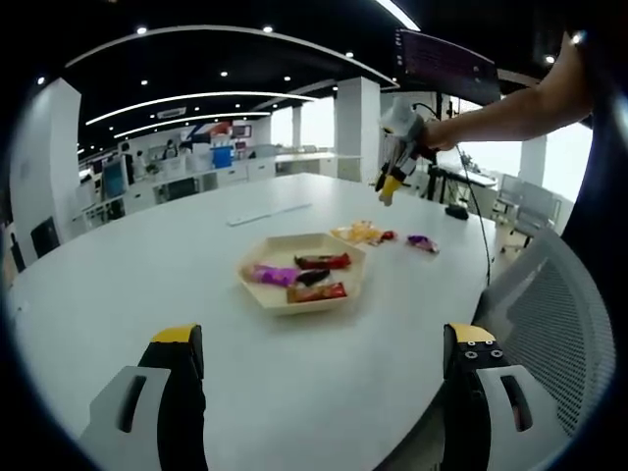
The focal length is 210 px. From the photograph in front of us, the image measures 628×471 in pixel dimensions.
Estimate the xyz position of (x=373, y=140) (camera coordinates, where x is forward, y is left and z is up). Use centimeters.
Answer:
(395.8, -110.8, 206.3)

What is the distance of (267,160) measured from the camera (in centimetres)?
250.9

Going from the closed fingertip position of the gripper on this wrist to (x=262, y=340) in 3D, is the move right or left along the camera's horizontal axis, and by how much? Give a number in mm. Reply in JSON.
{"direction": "left", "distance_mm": 69}

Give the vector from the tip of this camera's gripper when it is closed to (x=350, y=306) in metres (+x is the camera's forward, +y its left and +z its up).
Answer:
(0.157, -0.045, -0.046)

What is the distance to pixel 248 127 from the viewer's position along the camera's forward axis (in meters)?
4.599

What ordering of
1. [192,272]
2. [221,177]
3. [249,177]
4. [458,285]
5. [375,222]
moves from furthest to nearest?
[249,177] → [221,177] → [375,222] → [192,272] → [458,285]

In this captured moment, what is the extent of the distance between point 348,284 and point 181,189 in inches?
127.12

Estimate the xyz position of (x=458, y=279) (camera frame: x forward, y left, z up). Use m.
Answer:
(0.325, -0.261, -0.077)

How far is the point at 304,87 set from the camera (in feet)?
13.971

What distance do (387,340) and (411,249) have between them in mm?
258

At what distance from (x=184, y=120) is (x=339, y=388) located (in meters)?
7.129

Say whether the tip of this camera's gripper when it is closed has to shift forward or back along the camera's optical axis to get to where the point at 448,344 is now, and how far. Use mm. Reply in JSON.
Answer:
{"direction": "back", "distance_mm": 40}

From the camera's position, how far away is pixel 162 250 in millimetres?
412

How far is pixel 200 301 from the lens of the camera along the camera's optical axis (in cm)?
27.4

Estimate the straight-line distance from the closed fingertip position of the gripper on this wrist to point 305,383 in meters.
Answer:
0.111

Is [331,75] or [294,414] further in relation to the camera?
[331,75]

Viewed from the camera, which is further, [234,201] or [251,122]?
[251,122]

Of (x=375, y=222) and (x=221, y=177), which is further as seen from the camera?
(x=221, y=177)

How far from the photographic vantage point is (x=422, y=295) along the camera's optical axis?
29.3 centimetres

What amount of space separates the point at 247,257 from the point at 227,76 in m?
4.850

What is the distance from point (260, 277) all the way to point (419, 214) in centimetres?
56.0

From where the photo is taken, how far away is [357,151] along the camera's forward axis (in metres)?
3.877

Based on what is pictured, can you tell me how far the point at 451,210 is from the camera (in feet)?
2.112

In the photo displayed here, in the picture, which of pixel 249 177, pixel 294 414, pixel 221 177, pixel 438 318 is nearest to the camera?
pixel 294 414

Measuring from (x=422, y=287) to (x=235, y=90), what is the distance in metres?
5.850

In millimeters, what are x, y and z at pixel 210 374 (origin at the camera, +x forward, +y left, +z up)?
(168, 122, -150)

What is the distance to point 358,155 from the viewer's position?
3871mm
